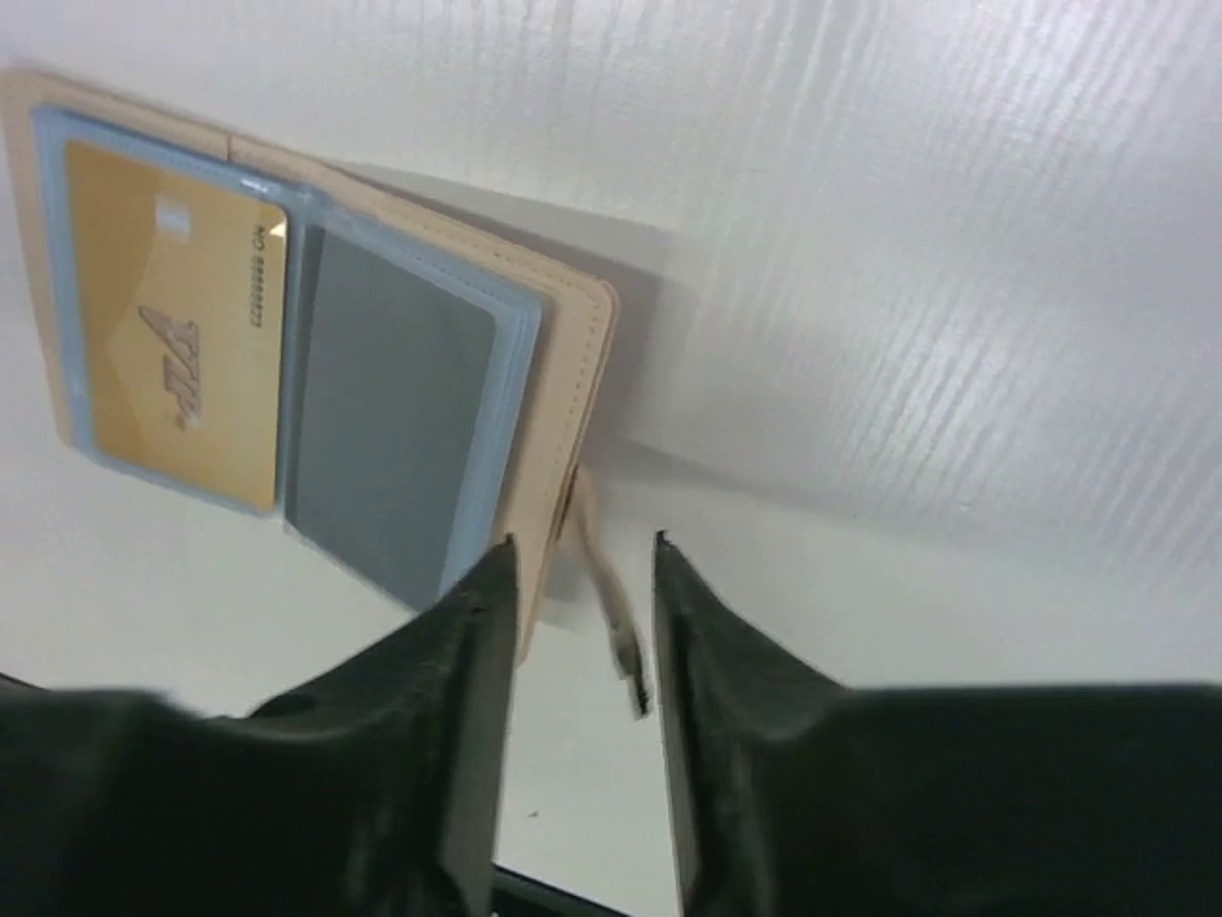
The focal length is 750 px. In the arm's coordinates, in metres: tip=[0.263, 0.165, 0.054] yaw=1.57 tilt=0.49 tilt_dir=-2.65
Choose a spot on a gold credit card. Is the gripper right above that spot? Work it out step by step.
Gold credit card: at (180, 256)
Spot straight below the gripper: (630, 477)
Offset right in the image ~ -0.105 m
Offset up in the image ~ 0.052 m
Image right, in the arm's axes = (cos(yaw), sin(yaw)) = (cos(1.57), sin(1.57)) = (0.001, 1.000)
Image up, in the arm's axes = (-sin(yaw), cos(yaw)) = (-1.000, 0.001)
Move = offset right * image right + offset up * image up = -0.105 * (0.001, 1.000) + 0.052 * (-1.000, 0.001) = (-0.052, -0.105) m
Target = tip + move = (0.263, 0.165) + (-0.052, -0.105) = (0.211, 0.060) m
Distance to move = sqrt((-0.052)**2 + (-0.105)**2) = 0.117 m
Lined up (within 0.02 m)? 0.117 >= 0.02, so no
